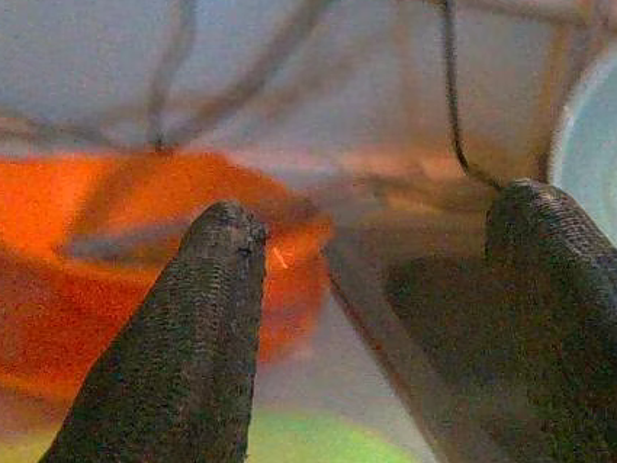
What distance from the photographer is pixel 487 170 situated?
59.0 centimetres

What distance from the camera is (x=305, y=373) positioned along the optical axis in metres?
0.32

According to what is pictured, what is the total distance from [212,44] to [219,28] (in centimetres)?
1.4

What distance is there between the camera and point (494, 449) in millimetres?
278

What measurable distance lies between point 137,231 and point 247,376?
28.1 cm

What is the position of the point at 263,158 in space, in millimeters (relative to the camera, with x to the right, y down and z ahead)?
(-39, -63, 519)

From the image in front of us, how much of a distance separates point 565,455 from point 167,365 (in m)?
0.05

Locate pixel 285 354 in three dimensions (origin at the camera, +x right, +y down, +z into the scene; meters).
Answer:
(-0.012, 0.067, 0.327)

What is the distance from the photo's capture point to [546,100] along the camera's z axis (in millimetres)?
554

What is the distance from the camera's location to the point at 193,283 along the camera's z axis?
0.08 meters

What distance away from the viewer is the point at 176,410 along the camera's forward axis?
0.06 meters

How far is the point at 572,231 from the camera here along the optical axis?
0.08 meters

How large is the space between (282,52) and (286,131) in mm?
71

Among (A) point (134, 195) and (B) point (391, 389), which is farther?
(A) point (134, 195)

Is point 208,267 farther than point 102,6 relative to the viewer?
No

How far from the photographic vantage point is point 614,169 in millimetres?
305

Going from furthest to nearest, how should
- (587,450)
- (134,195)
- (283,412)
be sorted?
(134,195) → (283,412) → (587,450)

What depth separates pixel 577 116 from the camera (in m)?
0.28

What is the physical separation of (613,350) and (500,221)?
0.04 m

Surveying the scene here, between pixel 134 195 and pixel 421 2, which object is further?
pixel 421 2

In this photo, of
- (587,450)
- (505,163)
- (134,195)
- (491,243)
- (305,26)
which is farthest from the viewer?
(505,163)

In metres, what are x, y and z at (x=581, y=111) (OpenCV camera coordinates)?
(0.134, -0.059, 0.280)
